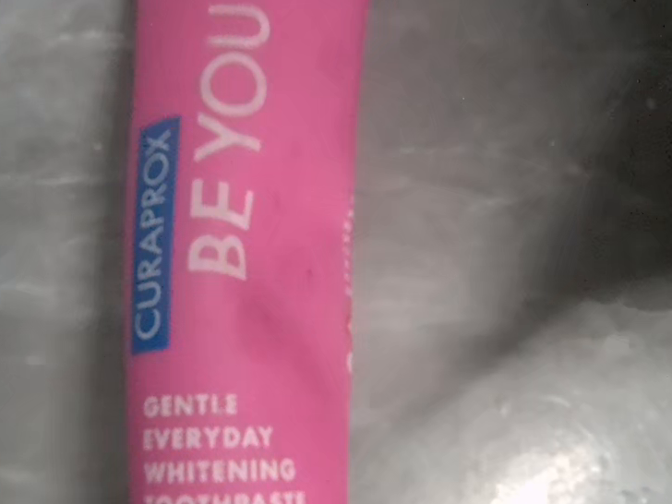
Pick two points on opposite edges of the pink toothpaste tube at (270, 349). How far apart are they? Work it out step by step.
Real span ≈ 3.2 cm
Edges: (130, 347), (350, 351)
Span in the image = √((350 - 130)² + (351 - 347)²) = 220 px
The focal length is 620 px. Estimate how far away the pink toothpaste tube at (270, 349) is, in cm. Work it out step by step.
Distance from the camera = focal length × real span / span in the image = 620 × 3.2 / 220 = 9.0 cm
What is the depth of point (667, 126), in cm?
12.1
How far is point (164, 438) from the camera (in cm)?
8.5
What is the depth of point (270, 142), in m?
0.091
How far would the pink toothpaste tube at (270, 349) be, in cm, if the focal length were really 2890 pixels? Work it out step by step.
Distance from the camera = focal length × real span / span in the image = 2890 × 3.2 / 220 = 42.0 cm
